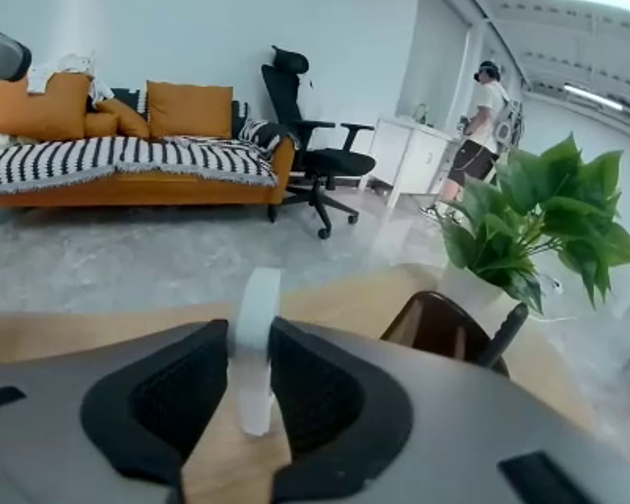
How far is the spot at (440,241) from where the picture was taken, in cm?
Somewhere near 195.0 cm.

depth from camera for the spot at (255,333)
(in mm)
Roughly 107 mm.

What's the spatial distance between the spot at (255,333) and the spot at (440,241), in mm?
roughly 2123 mm

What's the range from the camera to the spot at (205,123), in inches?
44.6 in.

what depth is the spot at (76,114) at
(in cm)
It's about 62.3 cm away.

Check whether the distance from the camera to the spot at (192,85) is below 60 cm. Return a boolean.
False

